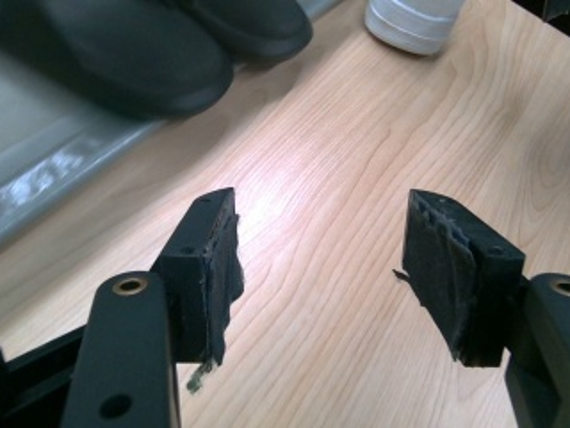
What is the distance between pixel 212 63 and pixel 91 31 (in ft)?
0.24

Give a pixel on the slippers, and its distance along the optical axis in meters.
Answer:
[146,54], 0.235 meters

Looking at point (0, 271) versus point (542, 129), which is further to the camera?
point (542, 129)

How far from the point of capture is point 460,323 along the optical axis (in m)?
0.08

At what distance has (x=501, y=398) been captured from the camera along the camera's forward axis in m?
0.22

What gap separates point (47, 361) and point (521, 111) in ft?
1.39

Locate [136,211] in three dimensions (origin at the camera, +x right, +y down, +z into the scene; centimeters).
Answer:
(-8.6, -0.2, 22.3)

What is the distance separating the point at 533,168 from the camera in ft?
1.08

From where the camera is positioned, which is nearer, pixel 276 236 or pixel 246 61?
pixel 276 236

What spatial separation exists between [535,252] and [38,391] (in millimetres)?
315

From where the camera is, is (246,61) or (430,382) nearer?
(430,382)

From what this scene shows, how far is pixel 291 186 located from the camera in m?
0.26

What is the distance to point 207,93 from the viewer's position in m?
0.24

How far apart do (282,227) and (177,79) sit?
0.358 feet

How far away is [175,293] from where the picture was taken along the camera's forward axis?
0.249ft

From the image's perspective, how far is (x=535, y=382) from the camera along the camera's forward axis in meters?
0.07

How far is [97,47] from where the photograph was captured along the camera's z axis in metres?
0.23

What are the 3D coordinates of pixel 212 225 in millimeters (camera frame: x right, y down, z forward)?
(-16, 3, 87)
